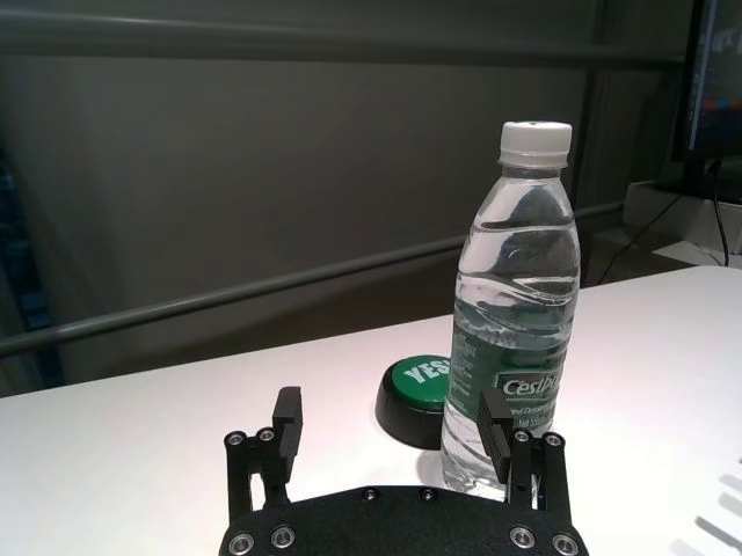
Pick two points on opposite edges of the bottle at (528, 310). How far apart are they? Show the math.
Actual size ≈ 5.5 cm
Edges: (454, 300), (571, 317)
Apparent size = √((571 - 454)² + (317 - 300)²) = 118 px
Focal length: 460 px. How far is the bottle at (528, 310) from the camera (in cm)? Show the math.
Depth = focal length · actual size / apparent size = 460 · 5.5 / 118 = 21.4 cm
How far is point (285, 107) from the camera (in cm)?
81.3
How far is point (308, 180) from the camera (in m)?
0.886
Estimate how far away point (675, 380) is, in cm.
39.4
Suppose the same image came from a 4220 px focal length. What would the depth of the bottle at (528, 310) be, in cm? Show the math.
Depth = focal length · actual size / apparent size = 4220 · 5.5 / 118 = 196.7 cm
